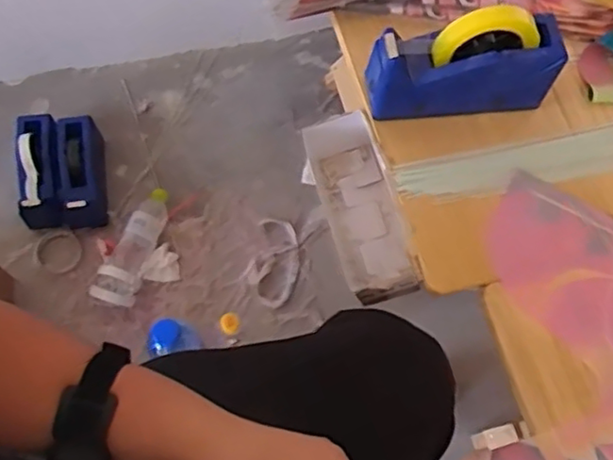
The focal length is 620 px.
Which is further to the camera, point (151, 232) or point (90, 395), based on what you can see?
point (151, 232)

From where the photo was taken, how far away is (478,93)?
0.696 metres

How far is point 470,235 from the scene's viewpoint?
0.684m

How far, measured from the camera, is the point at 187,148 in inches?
49.76

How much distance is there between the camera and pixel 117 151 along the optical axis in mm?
1249

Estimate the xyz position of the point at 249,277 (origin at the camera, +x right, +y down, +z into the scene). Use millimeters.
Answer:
(-108, 90, 1177)

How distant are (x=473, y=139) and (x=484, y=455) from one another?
0.353m

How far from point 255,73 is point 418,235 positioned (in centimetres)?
80.9

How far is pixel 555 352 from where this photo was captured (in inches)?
25.45

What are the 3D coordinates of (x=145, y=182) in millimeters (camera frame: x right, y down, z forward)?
(-316, -94, 1223)

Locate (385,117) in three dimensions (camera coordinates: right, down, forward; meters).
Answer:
(0.092, -0.131, 0.723)

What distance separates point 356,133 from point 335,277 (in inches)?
15.99

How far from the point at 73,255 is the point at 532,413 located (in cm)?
85.9

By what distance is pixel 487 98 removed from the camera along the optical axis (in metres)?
0.706

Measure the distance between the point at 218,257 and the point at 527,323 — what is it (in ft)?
2.196

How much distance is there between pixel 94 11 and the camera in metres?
1.280

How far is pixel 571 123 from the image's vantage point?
73.6cm

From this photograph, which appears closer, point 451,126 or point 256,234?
point 451,126

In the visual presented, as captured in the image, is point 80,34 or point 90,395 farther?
point 80,34

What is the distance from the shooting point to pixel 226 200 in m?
1.223

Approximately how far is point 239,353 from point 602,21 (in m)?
0.602

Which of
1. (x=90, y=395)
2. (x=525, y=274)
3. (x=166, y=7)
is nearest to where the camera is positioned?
(x=90, y=395)

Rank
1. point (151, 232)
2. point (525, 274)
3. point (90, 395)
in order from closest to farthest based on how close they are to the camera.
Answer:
point (90, 395)
point (525, 274)
point (151, 232)
